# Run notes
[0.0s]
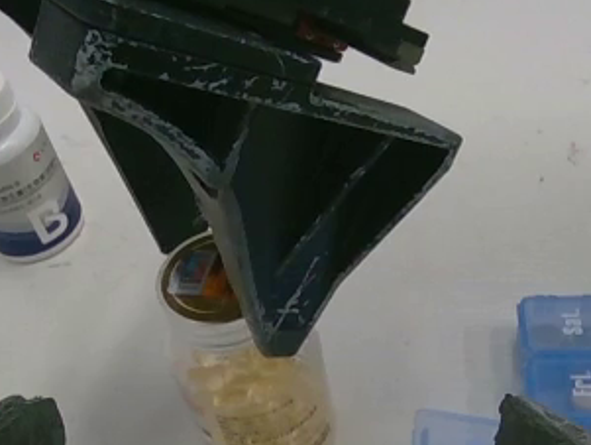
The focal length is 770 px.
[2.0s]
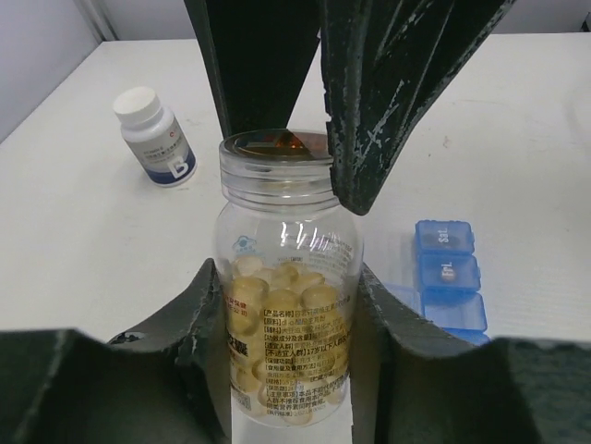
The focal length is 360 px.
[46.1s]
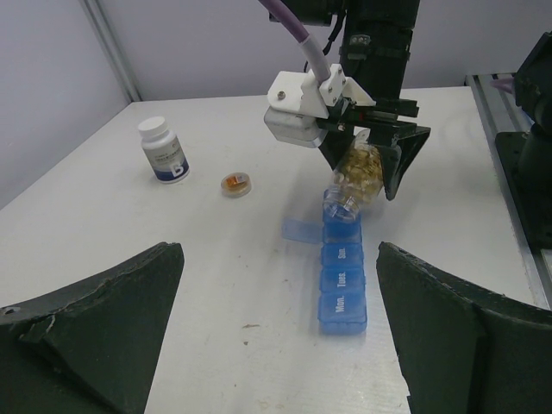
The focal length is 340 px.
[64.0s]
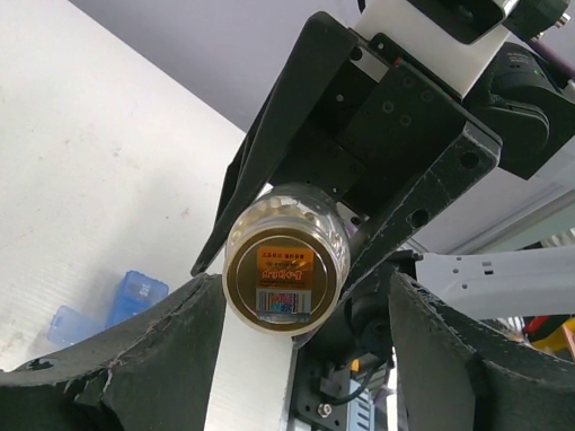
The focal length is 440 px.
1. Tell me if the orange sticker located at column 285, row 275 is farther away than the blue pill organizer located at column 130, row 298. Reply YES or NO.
NO
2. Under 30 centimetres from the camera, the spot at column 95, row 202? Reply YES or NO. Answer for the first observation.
NO
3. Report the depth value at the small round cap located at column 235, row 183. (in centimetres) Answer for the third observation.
approx. 44.9 centimetres
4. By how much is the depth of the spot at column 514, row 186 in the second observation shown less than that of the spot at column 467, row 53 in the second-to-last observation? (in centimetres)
26.8 centimetres
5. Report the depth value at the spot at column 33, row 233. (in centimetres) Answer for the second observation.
approx. 35.6 centimetres
